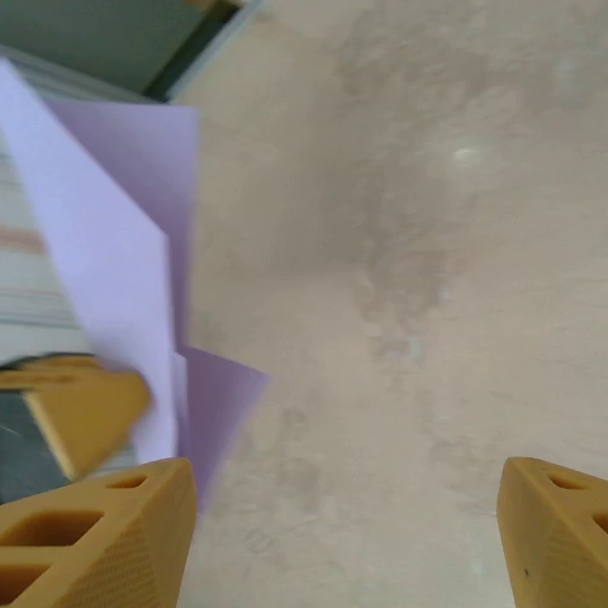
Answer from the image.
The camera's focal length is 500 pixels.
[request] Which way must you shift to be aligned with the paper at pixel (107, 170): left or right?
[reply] left
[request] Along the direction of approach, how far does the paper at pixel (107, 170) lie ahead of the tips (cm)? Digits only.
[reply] 11.6
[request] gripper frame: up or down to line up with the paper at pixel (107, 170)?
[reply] up
